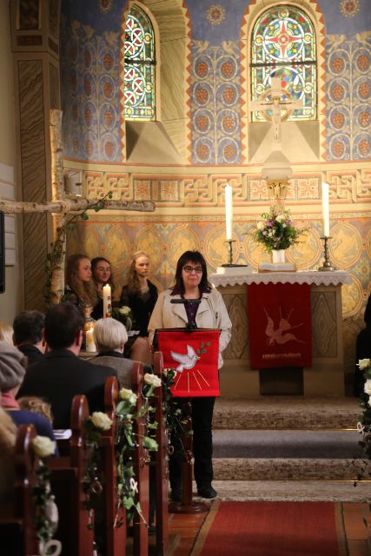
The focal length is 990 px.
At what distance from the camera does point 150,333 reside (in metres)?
7.04

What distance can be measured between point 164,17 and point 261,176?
222 centimetres

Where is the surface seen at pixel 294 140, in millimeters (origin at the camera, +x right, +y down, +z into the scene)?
(1284, -1628, 11734)

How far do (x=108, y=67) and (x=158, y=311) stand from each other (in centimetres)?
515

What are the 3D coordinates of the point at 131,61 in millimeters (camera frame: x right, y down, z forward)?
(-640, -2574, 11789)

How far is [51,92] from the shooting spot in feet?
32.5

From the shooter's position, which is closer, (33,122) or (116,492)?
(116,492)

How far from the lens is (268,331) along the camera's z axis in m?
9.42

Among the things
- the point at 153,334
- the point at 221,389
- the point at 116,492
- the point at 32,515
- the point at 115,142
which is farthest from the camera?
the point at 115,142

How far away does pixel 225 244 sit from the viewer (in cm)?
1149

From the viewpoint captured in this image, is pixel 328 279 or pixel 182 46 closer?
pixel 328 279

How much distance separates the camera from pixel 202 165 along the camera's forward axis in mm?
11672

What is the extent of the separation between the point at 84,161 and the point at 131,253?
1170 millimetres

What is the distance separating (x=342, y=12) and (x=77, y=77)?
10.5 ft

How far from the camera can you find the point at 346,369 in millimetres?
11117

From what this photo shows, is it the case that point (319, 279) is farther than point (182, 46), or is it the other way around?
point (182, 46)

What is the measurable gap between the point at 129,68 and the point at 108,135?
3.23 feet

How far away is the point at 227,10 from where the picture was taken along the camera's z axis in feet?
38.6

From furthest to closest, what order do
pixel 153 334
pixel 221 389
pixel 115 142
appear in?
pixel 115 142
pixel 221 389
pixel 153 334

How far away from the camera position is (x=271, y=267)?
9.73 meters

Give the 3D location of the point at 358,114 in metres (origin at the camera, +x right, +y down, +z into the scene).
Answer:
(2.02, -1.91, 11.58)

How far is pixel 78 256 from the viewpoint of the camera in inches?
376

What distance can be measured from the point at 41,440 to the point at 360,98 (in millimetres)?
9138
